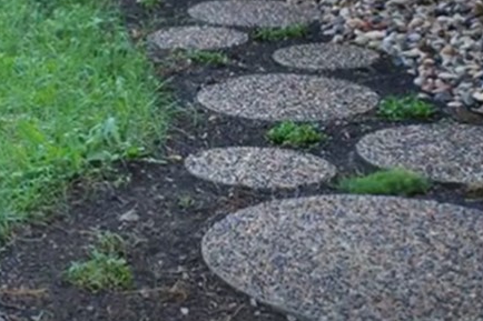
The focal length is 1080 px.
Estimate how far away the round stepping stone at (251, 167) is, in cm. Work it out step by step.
Edges: (185, 167), (335, 167)
Actual size ≈ 30.9 cm
Size in the image = 335 − 185 = 150 px
Depth = focal length × actual size / size in the image = 1080 × 30.9 / 150 = 222.5 cm
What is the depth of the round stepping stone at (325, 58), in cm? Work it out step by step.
Edges: (272, 56), (379, 56)
Actual size ≈ 30.2 cm
Size in the image = 379 − 272 = 107 px
Depth = focal length × actual size / size in the image = 1080 × 30.2 / 107 = 304.8 cm
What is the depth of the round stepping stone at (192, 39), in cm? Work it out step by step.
Edges: (149, 37), (248, 37)
Actual size ≈ 29.0 cm
Size in the image = 248 − 149 = 99 px
Depth = focal length × actual size / size in the image = 1080 × 29.0 / 99 = 316.4 cm
